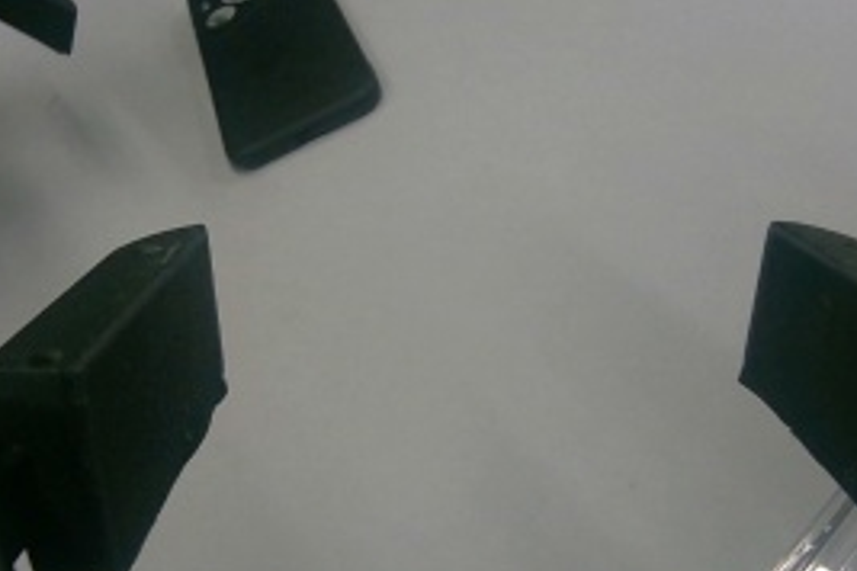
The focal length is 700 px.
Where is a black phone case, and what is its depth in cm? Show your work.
Position in the image: (287, 46)
Endpoints: (210, 81), (342, 15)
Size in pixels = sqrt((342 - 210)^2 + (81 - 15)^2) = 148 px
Actual size ≈ 7.5 cm
Distance = focal length * actual size / size in pixels = 700 * 7.5 / 148 = 35.5 cm
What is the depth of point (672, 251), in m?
0.23
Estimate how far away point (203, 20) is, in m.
0.39
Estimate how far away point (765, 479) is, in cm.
18.9
